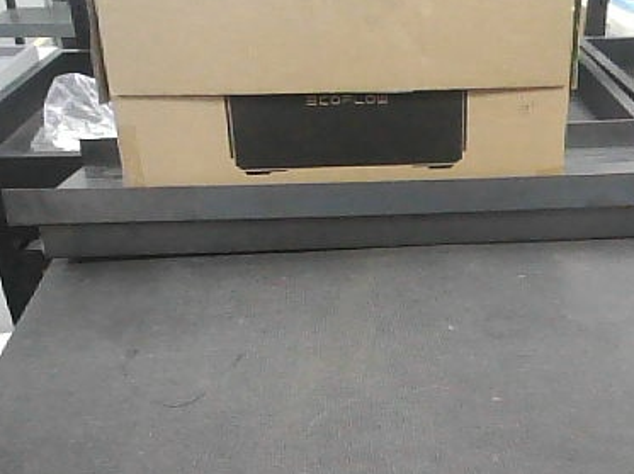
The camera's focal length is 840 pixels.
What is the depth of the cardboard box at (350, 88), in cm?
83.8
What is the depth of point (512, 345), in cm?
74.7
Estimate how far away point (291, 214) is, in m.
0.872
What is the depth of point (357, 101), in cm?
84.7
